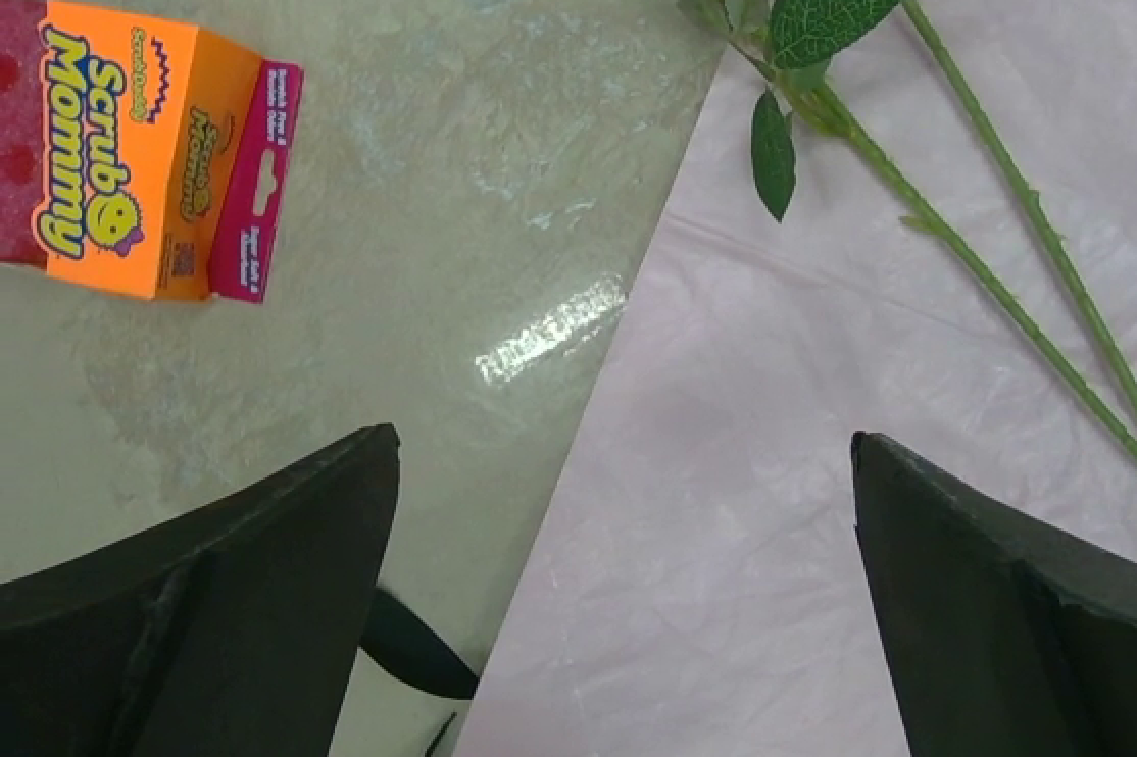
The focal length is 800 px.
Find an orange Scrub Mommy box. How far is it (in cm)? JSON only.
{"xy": [147, 129], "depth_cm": 29.0}
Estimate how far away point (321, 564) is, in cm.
11.3
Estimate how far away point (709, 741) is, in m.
0.308
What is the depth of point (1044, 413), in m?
0.294
